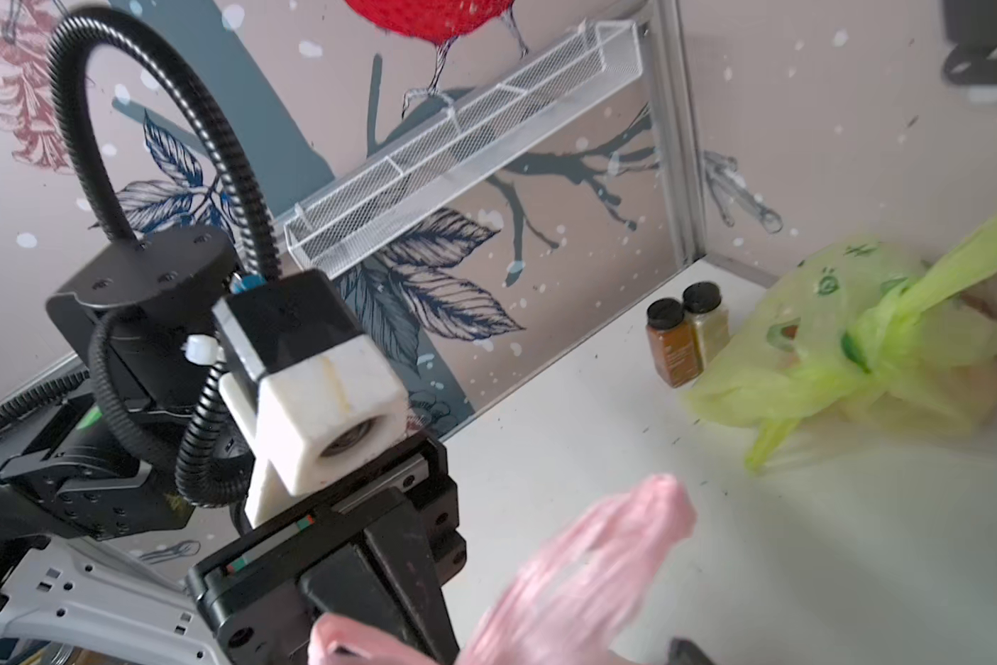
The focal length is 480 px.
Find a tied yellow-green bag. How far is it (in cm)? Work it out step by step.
Pixel: (861, 335)
Edge pixels: (907, 253), (977, 423)
Apparent size = sqrt((977 - 907)^2 + (423 - 253)^2) = 184 px
Actual size ≈ 13.6 cm
Distance from the camera = focal length * actual size / apparent size = 480 * 13.6 / 184 = 35.5 cm
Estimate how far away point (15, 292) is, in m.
0.53
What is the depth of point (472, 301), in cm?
74.4
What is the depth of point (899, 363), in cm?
35.7
